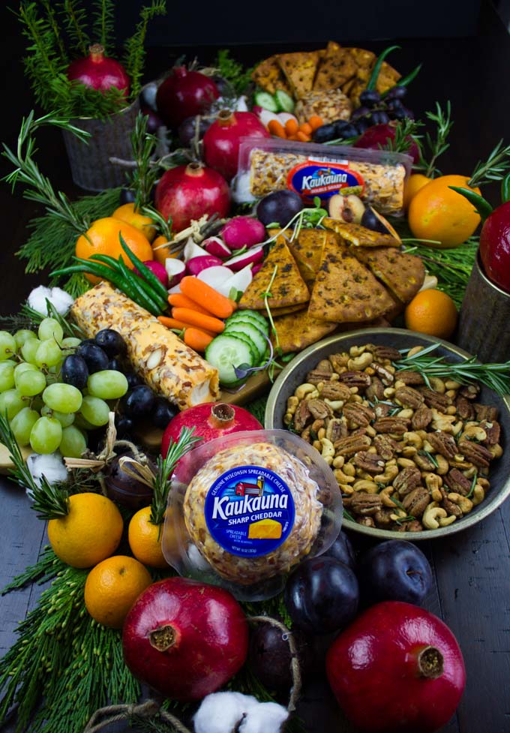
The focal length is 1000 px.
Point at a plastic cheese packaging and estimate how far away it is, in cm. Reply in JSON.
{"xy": [250, 511], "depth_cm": 68.4}
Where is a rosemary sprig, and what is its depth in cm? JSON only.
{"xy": [167, 472], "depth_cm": 71.8}
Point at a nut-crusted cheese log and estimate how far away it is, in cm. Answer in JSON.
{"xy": [149, 346], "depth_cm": 87.4}
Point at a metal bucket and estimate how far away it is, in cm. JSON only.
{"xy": [101, 149], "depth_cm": 112.8}
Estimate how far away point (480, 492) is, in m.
0.796
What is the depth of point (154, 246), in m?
1.043
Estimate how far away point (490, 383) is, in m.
0.855
